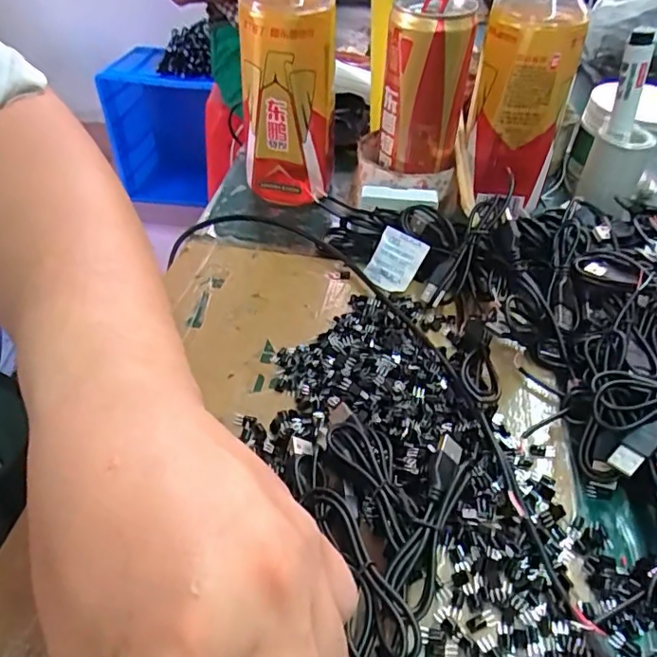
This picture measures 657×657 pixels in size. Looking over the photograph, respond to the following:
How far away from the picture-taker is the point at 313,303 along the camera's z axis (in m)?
0.367

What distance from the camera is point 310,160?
431 mm

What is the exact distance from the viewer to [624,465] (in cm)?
25.2

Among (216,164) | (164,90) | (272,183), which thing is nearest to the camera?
(272,183)

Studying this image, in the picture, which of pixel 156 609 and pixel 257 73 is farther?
pixel 257 73

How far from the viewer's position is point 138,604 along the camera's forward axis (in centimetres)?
13.2

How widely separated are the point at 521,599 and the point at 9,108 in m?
0.323

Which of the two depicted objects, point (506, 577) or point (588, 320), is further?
point (588, 320)

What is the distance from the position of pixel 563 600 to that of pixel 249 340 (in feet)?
0.718

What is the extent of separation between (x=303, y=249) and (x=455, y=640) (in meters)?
0.282

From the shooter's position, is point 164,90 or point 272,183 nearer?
point 272,183

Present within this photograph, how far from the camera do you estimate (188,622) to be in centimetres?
12.9

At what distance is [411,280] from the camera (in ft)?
1.237

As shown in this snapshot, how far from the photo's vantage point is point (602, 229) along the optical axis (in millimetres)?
400

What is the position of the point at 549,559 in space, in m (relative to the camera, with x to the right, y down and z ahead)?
(0.098, 0.103, 0.236)

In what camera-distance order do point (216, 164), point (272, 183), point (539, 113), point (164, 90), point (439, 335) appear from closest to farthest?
point (439, 335)
point (539, 113)
point (272, 183)
point (216, 164)
point (164, 90)

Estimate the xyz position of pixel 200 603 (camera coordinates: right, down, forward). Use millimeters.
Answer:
(-31, 68, 131)

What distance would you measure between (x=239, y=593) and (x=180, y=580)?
0.015m

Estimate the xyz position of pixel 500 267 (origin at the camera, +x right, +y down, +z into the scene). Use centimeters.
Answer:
(11.0, -3.8, 35.2)

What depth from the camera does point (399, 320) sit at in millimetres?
345

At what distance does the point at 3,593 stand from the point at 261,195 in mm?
340

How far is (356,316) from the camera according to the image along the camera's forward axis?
13.87 inches

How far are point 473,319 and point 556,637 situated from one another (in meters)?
0.187
